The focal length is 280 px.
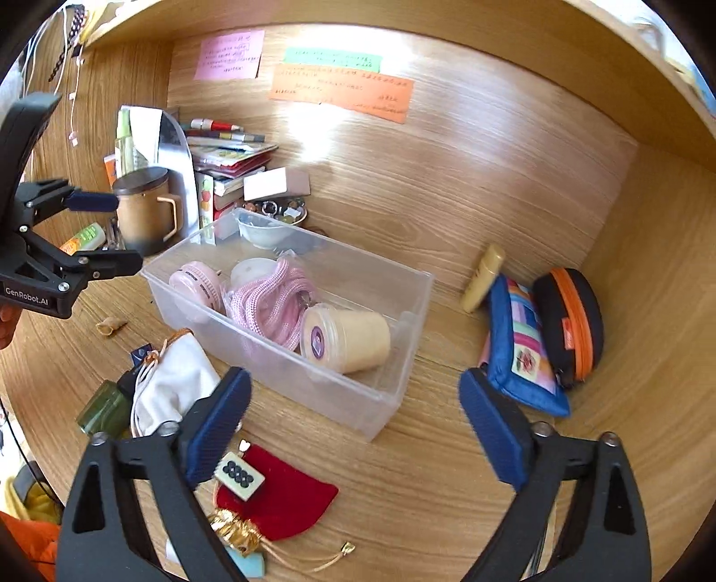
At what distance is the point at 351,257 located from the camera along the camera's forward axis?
0.990 feet

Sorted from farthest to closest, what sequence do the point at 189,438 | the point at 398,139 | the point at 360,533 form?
the point at 398,139 > the point at 360,533 > the point at 189,438

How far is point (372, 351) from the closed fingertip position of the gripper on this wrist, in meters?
0.104

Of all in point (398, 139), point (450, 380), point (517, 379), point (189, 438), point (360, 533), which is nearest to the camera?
point (189, 438)

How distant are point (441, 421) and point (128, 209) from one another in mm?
453

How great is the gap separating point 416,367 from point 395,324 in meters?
0.058

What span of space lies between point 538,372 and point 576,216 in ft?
0.736

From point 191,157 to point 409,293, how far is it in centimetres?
33.5

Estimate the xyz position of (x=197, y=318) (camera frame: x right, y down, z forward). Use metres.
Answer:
(-0.131, 0.018, 0.205)

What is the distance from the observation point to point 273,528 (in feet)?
0.421

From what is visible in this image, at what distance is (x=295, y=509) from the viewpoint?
149 millimetres

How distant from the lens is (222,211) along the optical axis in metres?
0.351

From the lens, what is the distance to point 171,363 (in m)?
0.171

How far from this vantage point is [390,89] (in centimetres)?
27.7

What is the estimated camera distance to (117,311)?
0.797 feet

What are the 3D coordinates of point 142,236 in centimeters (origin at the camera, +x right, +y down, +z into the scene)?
(-29.5, -8.6, 29.6)

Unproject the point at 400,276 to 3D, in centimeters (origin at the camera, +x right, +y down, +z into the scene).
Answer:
(5.0, -2.3, 29.4)

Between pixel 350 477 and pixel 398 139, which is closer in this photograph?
pixel 350 477

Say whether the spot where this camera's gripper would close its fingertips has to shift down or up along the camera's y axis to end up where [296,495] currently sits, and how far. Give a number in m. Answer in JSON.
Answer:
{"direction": "down", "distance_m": 0.107}

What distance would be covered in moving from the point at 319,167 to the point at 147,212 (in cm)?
25.6

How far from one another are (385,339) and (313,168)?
27.9 centimetres

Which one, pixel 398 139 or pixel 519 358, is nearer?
pixel 519 358

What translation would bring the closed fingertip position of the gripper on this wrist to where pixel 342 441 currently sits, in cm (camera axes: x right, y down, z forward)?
(-1.1, 8.5, 8.3)

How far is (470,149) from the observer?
0.293 metres

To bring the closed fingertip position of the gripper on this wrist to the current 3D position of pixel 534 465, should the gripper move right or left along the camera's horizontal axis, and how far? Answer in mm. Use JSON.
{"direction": "right", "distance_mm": 47}

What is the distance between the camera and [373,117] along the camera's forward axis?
0.308 metres

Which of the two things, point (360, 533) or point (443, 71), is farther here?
point (443, 71)
